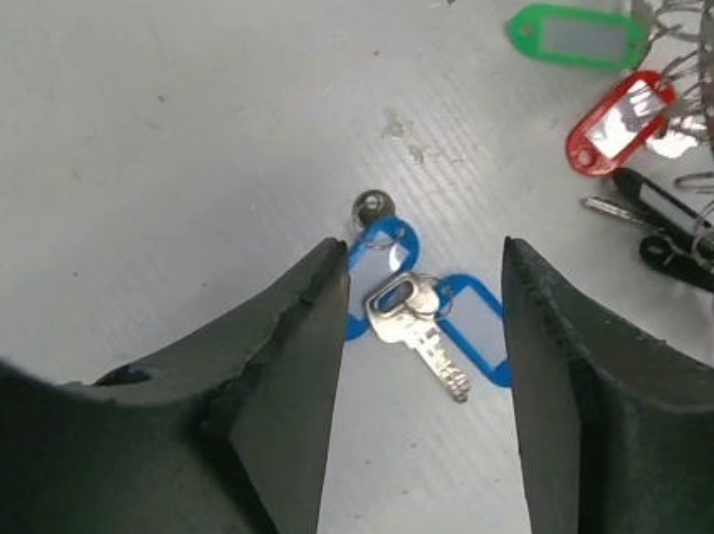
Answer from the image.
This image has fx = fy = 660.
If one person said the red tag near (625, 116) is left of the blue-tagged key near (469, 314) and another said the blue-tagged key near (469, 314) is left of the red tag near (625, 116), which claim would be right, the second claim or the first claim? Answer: The second claim.
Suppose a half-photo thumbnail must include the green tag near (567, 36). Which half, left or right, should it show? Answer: Right.
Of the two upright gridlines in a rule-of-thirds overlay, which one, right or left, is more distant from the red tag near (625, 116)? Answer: Left.
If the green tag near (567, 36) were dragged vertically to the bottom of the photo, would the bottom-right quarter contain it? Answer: Yes.
